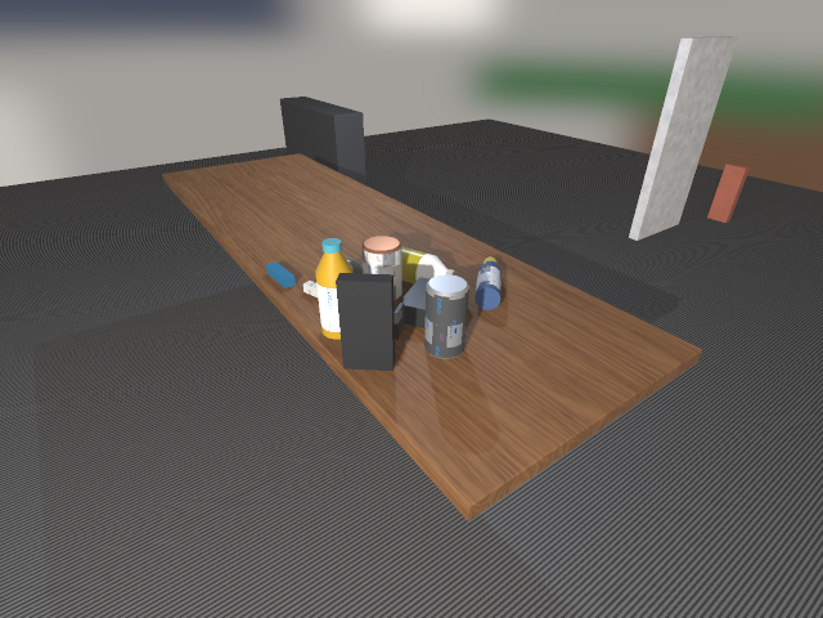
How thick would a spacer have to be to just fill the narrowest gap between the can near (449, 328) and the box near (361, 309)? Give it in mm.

56 mm

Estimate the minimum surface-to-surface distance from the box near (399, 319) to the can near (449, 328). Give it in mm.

48 mm

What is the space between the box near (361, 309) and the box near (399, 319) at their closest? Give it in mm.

57 mm

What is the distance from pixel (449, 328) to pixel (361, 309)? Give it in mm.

141 mm

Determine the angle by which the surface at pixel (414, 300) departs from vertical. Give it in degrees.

89 deg

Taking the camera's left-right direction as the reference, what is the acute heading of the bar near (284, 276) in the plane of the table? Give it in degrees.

51 deg

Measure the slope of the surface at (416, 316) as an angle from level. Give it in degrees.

89 deg

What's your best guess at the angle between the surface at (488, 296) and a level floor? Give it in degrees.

90 deg

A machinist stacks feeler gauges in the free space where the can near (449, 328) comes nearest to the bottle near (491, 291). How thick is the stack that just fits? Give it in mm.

107 mm

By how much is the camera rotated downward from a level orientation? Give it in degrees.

32 deg

